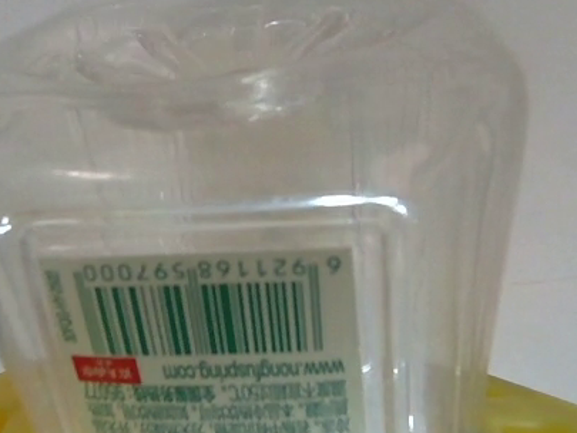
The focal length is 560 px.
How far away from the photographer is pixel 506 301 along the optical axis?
17.7 centimetres

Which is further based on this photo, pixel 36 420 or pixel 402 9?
pixel 402 9

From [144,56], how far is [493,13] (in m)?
0.087

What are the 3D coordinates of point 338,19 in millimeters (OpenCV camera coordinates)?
(11, -44, 123)

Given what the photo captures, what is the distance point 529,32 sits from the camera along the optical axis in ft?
0.465

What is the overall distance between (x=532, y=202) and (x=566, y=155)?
16 millimetres

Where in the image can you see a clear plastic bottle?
(232, 130)

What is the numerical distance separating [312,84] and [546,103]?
67 mm

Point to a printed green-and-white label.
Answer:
(218,415)

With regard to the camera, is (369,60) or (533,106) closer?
(369,60)

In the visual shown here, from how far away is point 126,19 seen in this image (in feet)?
0.423

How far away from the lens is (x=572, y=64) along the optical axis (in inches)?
5.72

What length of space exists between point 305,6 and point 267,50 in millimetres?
13

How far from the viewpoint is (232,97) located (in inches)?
4.92

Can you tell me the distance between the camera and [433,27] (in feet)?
0.410

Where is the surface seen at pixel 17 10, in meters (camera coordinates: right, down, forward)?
(-0.071, -0.054, 0.141)

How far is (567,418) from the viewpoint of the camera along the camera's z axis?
0.074m

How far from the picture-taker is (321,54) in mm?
124

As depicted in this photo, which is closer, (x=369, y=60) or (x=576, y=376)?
(x=369, y=60)
